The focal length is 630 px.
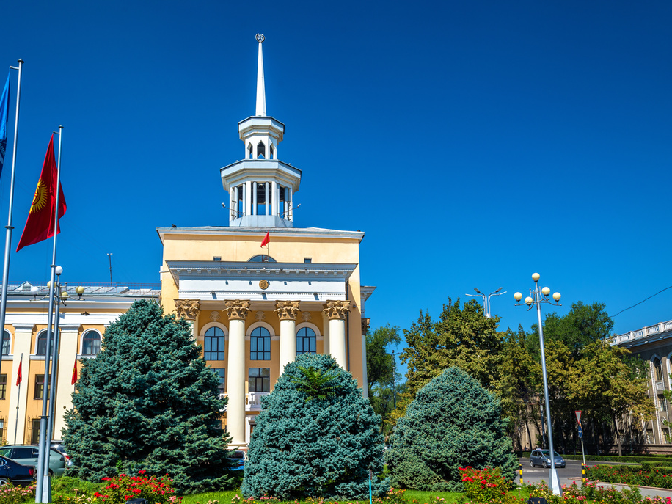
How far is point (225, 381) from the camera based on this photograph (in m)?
37.1

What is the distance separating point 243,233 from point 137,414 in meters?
22.5

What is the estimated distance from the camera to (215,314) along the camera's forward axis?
38.3m

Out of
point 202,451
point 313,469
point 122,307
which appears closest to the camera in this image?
point 313,469

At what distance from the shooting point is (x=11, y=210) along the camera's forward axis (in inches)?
596

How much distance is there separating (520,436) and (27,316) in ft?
165

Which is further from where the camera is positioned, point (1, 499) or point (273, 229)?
point (273, 229)

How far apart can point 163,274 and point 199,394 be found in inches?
819

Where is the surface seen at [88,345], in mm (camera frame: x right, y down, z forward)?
(-17167, 6460, 43156)

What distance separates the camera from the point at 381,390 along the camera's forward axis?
77220 mm

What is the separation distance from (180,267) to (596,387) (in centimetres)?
3063

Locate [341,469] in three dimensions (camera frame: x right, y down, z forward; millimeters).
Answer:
(144, 5885, 17091)

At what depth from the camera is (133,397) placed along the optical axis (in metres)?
20.4

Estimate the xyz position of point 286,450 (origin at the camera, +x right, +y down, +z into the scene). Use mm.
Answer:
(-1371, 5466, 17355)

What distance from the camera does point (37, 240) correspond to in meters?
17.7

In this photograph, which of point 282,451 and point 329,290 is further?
point 329,290

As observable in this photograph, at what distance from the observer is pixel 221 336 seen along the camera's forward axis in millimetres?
38511

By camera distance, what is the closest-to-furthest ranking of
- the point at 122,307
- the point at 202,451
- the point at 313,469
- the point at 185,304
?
the point at 313,469
the point at 202,451
the point at 185,304
the point at 122,307

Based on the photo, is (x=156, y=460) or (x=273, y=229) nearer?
(x=156, y=460)

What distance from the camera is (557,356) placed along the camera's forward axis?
160ft

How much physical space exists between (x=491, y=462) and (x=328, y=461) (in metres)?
6.43

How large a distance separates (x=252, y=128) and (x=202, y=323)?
15.6 m

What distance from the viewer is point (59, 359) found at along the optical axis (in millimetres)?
42044
